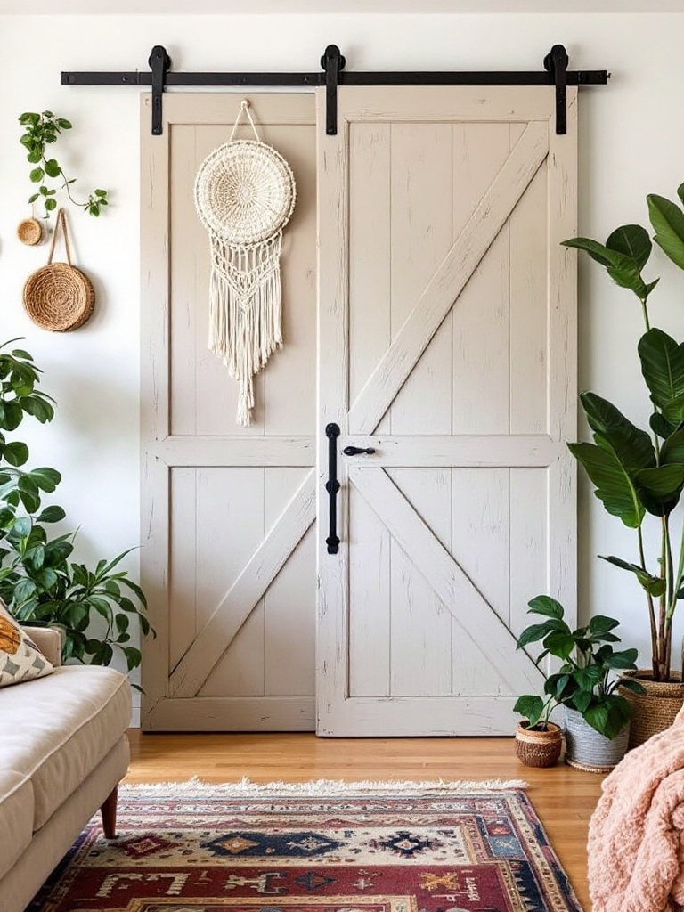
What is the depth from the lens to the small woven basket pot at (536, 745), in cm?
337.9
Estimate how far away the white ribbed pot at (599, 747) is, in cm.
335.9
